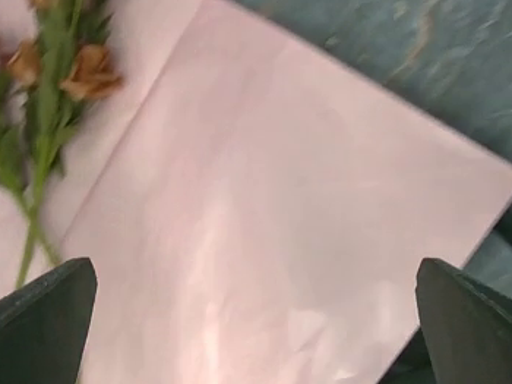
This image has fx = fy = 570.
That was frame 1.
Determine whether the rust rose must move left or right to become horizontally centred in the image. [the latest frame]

right

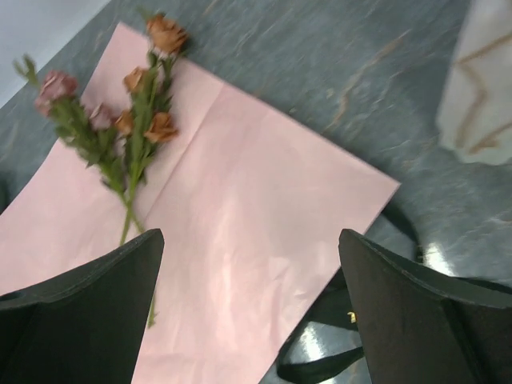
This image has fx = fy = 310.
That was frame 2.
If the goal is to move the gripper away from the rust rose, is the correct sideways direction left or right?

right

